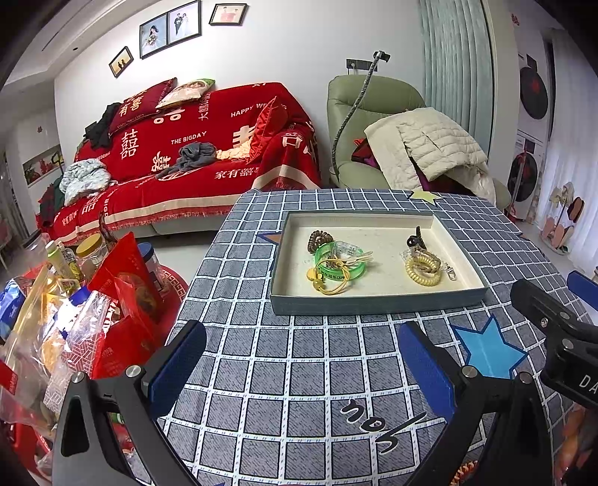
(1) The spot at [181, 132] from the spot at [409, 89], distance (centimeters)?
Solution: 169.8 cm
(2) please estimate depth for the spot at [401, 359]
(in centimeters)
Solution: 21.5 cm
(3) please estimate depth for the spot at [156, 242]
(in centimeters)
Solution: 141.5 cm
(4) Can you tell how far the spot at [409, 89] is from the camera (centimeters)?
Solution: 115.3 cm
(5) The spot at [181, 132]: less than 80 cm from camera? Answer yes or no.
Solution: no
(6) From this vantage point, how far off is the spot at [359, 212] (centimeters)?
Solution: 41.4 cm
